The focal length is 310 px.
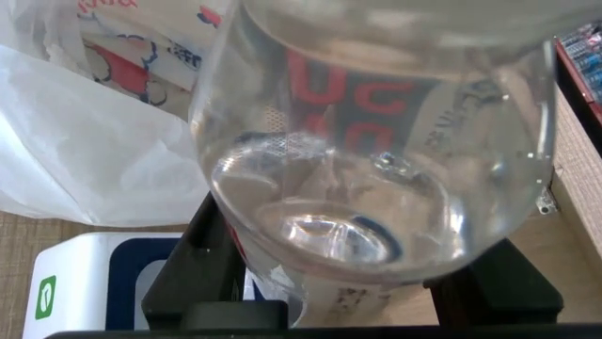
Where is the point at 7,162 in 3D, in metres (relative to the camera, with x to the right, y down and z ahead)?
(-0.120, -0.002, 0.124)

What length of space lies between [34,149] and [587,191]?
0.318 metres

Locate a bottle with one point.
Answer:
(377,169)

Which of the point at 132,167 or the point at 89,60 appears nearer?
the point at 132,167

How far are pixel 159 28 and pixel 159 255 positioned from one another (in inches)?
8.04

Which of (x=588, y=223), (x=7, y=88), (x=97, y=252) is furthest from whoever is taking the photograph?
(x=588, y=223)

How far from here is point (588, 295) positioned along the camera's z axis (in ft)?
0.757

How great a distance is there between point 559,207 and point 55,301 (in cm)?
33.2

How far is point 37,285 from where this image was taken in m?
0.153

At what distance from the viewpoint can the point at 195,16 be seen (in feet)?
0.931

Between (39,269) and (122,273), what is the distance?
52mm

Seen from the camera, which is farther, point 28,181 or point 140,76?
point 140,76

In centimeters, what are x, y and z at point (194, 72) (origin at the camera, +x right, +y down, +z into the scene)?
(-10.3, -9.2, 29.2)

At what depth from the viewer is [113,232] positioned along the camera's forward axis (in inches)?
5.81

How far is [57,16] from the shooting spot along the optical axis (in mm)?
209

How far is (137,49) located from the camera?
0.254 m

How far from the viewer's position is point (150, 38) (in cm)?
26.1

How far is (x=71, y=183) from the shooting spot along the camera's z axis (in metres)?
0.128
